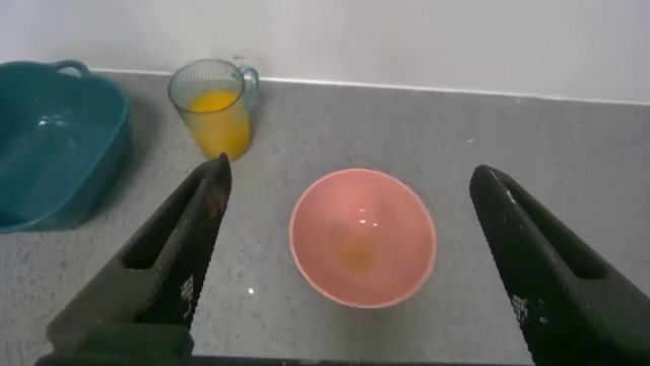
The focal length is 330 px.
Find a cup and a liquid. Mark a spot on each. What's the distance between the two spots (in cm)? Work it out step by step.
Cup: at (213, 86), depth ≈ 41.0 cm
Liquid: at (219, 128), depth ≈ 38.2 cm
Difference in the image plane ≈ 5.9 cm
Depth difference = 41.0 - 38.2 = 2.8 cm
Distance = √(difference in the image plane² + depth difference²) = √(5.9² + 2.8²) = 6.5 cm
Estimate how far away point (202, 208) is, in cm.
9.5
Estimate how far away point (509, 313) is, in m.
0.370
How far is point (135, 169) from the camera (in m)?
0.436
